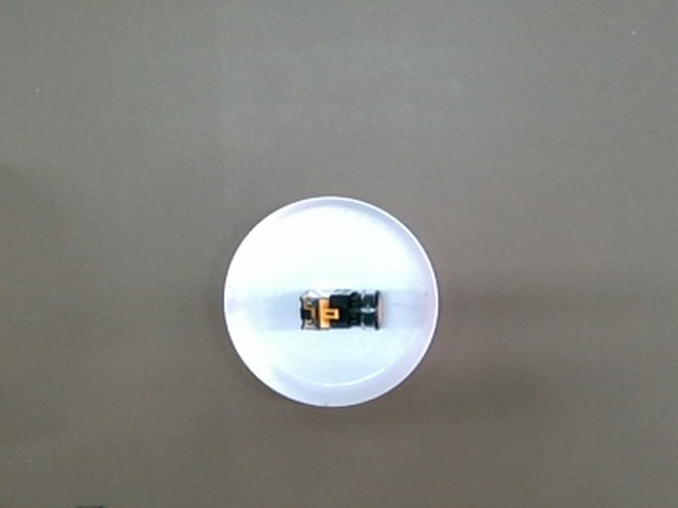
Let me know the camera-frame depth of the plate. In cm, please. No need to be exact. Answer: 59 centimeters
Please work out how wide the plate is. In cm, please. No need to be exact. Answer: 18 centimeters
